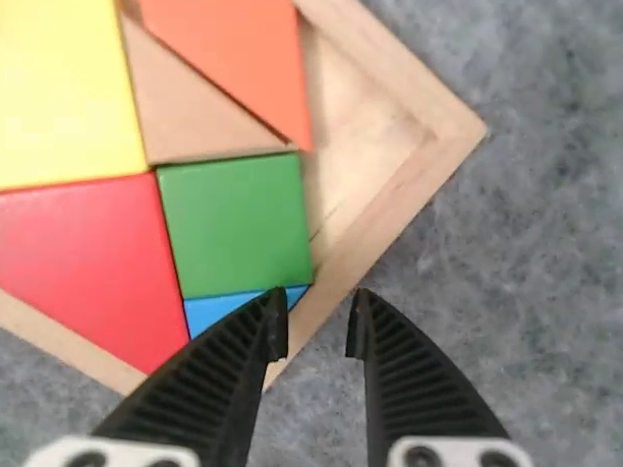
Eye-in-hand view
For this image, determine the depth of the tray at pixel <406, 77>. In millimeters, please.
114 mm
For this image, determine the depth of point <181, 173>. In millimeters, please.
116 mm
For this image, determine the depth of point <374, 211>. In millimeters, please.
124 mm
